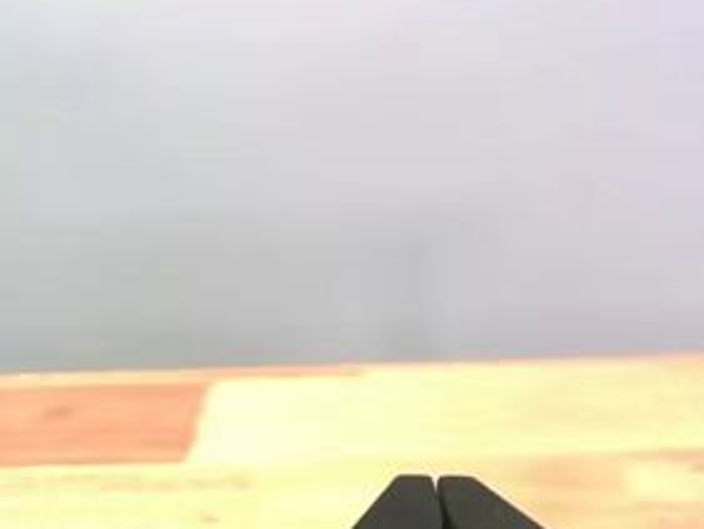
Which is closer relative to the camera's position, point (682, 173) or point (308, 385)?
point (308, 385)

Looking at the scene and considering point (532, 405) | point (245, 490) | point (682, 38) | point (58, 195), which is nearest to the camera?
point (245, 490)

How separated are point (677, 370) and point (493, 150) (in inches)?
20.38

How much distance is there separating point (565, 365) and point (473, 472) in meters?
0.111

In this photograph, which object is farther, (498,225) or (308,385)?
(498,225)

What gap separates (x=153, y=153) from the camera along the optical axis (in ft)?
3.316

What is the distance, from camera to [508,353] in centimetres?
108.0

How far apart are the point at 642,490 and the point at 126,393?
0.265 metres

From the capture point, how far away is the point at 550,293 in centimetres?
105.2

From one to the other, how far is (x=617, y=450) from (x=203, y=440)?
0.194 metres

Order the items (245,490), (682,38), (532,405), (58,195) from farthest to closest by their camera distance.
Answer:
1. (58,195)
2. (682,38)
3. (532,405)
4. (245,490)

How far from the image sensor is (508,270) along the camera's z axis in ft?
3.426

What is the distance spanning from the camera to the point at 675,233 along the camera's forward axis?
40.19 inches

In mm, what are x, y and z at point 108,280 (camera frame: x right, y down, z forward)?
(-262, 19, 1065)

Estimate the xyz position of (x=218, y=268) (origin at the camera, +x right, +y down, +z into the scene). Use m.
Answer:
(-0.142, 0.005, 1.057)

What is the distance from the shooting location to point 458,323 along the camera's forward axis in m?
1.069

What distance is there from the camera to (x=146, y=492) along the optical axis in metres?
0.431

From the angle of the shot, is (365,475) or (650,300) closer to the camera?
(365,475)

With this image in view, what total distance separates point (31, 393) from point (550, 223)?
636 mm

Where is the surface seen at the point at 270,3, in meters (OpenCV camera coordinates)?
(-0.077, -0.245, 0.952)

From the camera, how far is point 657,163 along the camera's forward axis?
0.995 metres

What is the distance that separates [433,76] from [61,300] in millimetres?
465

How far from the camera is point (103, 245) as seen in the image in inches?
41.34
